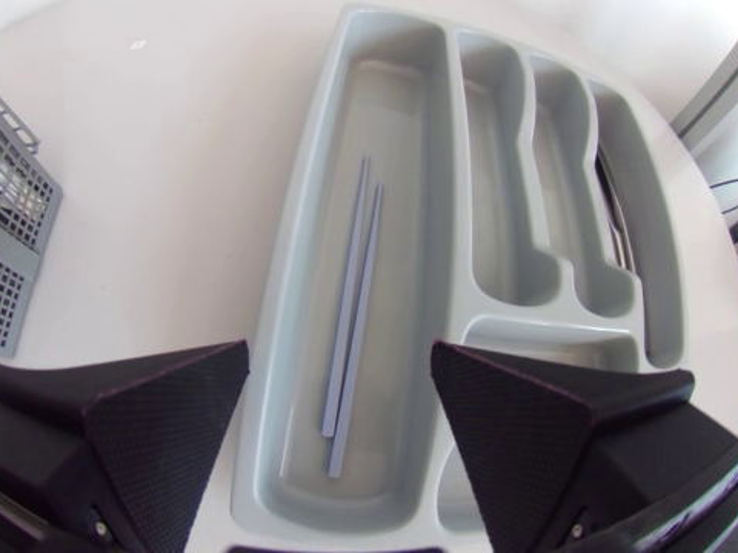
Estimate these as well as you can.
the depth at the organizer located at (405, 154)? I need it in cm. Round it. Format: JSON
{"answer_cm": 24}
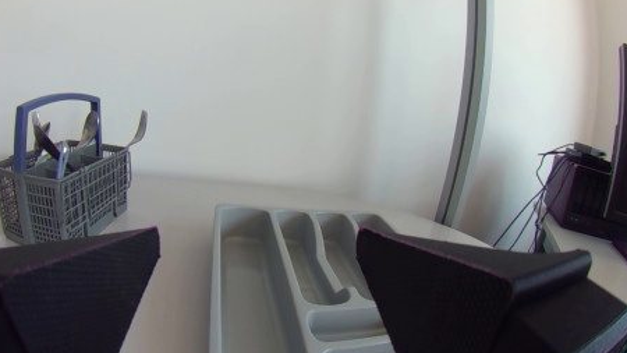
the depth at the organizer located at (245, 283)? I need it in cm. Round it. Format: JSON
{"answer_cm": 39}
